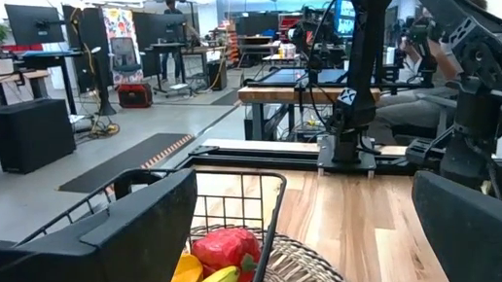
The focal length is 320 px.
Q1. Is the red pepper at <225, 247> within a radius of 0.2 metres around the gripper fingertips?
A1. No.

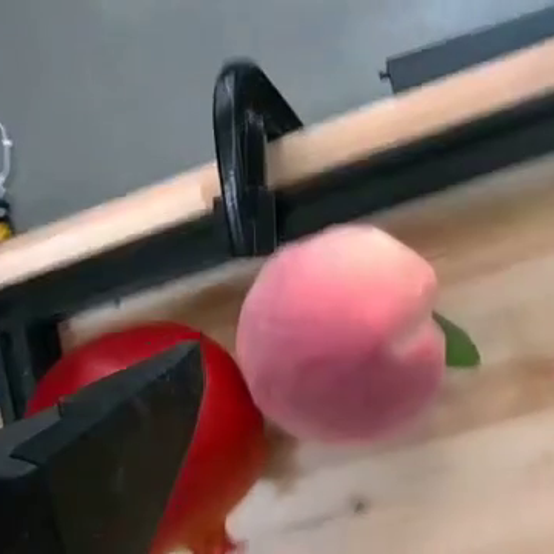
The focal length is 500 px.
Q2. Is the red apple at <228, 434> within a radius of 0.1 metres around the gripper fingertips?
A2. Yes.

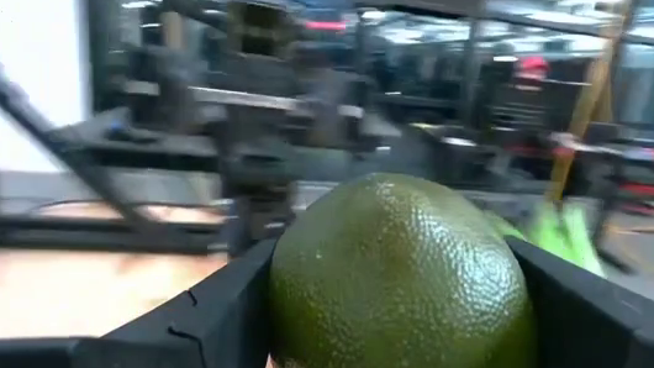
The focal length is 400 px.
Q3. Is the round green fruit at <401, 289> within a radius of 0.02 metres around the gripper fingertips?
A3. No.

